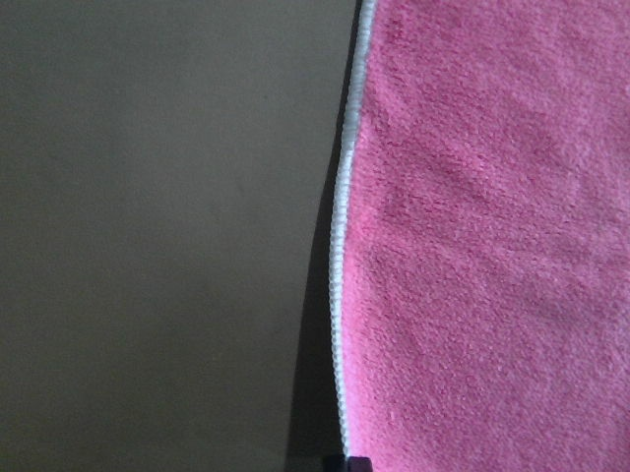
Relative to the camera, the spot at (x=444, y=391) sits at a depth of 18 centimetres.
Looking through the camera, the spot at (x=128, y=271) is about 17 centimetres away.
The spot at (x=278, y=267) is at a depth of 18 centimetres.
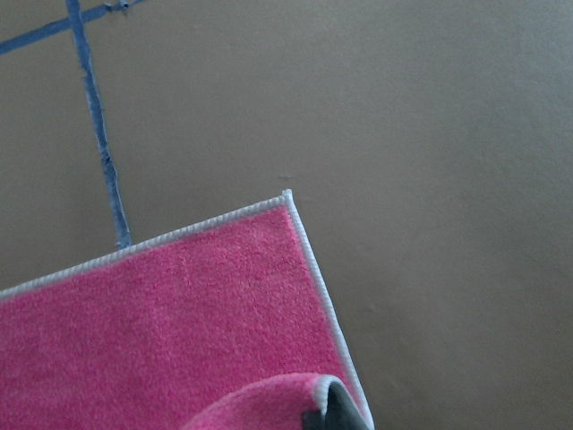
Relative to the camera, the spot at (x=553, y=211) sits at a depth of 24 centimetres.
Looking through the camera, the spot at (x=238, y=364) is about 24 centimetres away.
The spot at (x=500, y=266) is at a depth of 24 centimetres.
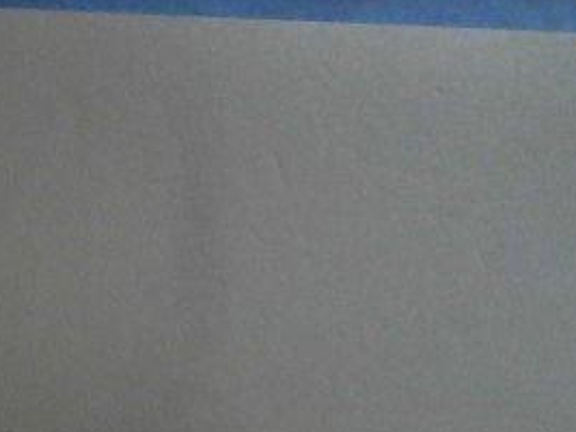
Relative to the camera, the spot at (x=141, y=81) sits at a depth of 24 centimetres.
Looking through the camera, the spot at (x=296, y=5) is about 25 centimetres away.
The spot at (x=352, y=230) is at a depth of 24 centimetres.
